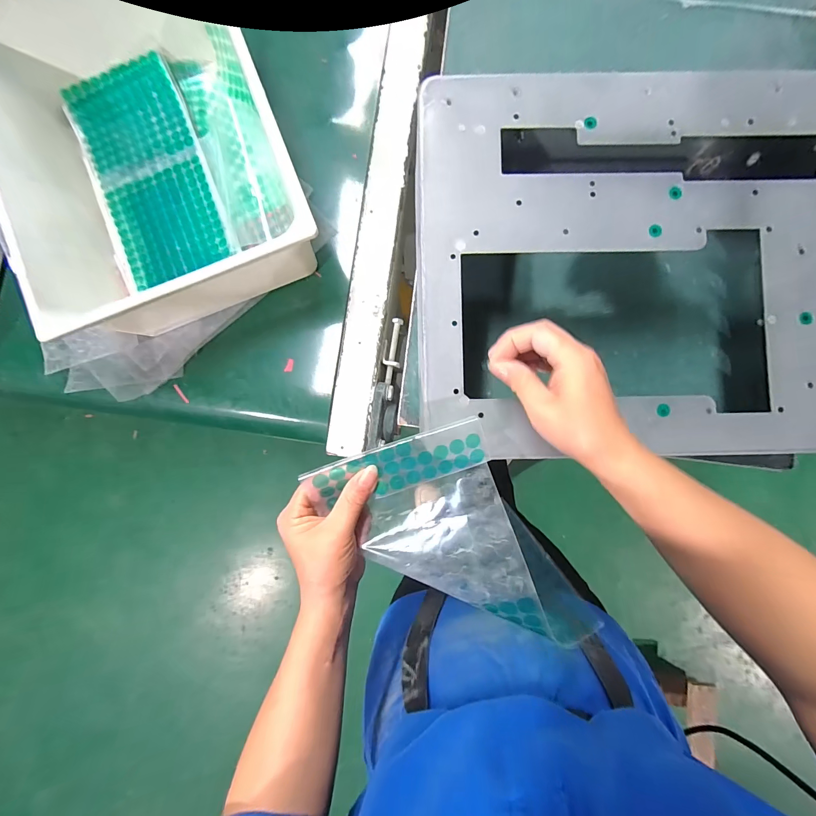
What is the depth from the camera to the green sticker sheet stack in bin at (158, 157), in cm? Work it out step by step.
Edge pixels: (110, 68), (187, 274)
Real span parallel to the image plane ~ 26.9 cm
Span in pixels = sqrt((187 - 110)**2 + (274 - 68)**2) = 220 px
Focal length ~ 360 px
Distance = focal length * real span / span in pixels = 360 * 26.9 / 220 = 44.0 cm
